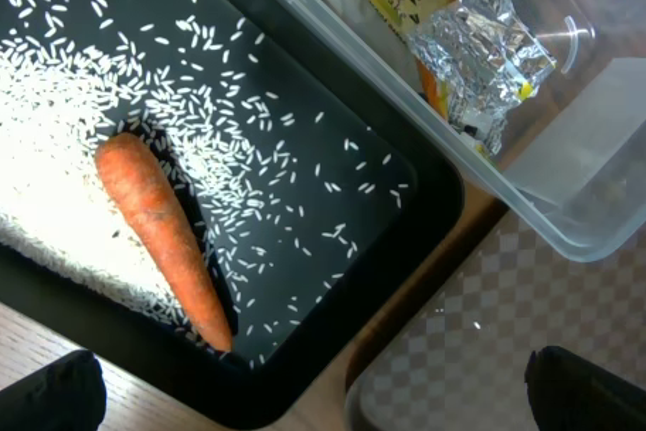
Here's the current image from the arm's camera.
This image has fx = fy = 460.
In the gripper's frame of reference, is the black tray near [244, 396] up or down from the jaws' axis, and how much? Down 155 mm.
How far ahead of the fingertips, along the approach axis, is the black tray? 133 mm.
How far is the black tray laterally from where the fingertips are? Left 41 mm.
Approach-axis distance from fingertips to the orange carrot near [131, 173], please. 133 mm.
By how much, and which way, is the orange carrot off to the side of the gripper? Left 85 mm.
